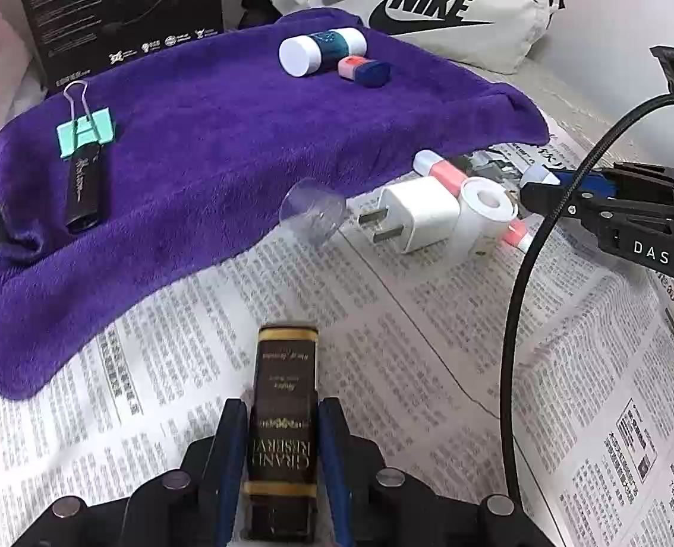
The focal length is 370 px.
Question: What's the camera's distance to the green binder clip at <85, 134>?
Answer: 19.6 cm

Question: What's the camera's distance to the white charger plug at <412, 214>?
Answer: 15.5 cm

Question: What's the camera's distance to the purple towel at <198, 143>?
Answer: 20.7 cm

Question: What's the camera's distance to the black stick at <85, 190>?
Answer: 16.2 cm

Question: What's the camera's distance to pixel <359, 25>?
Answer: 30.5 cm

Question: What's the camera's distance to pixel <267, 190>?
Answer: 15.1 cm

